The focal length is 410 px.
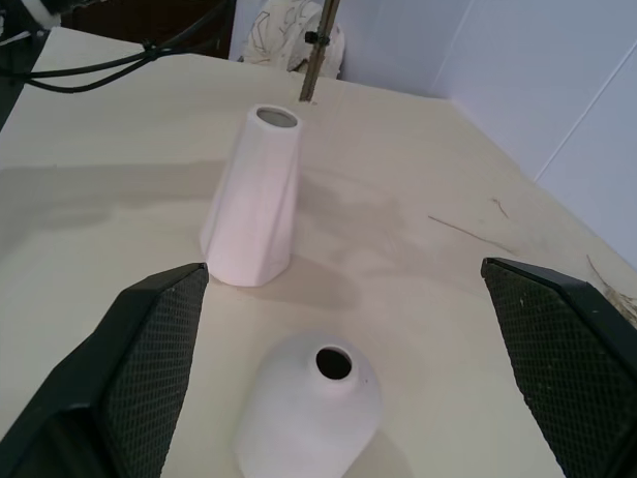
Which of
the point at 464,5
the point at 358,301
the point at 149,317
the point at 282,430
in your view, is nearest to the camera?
the point at 149,317

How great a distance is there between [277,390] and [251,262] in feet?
0.47

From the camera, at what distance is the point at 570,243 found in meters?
0.58

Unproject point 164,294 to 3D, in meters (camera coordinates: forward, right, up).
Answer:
(0.075, -0.029, -0.010)

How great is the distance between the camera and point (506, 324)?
94 millimetres

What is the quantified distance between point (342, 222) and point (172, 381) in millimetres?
379

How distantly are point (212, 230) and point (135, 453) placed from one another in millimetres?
264

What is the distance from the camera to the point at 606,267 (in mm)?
565

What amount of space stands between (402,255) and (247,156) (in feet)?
0.73

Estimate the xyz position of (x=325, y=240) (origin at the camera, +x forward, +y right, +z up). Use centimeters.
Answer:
(41.8, 0.6, -0.1)

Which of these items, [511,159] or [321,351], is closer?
[321,351]

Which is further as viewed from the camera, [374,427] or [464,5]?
[464,5]

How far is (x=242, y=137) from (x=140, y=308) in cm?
22.8

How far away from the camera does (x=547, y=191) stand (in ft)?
2.32

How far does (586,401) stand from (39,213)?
393mm

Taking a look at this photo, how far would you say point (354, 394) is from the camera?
19.1 centimetres

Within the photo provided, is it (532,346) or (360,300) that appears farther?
(360,300)

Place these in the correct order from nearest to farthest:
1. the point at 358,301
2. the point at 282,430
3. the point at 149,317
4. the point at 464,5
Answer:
the point at 149,317, the point at 282,430, the point at 358,301, the point at 464,5

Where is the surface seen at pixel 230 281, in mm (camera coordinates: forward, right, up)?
(332, -73, -35)

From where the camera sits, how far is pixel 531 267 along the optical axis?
0.294 feet

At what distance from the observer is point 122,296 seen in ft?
0.24

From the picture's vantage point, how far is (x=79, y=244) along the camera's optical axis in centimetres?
32.6

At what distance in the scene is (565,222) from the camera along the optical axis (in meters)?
0.63
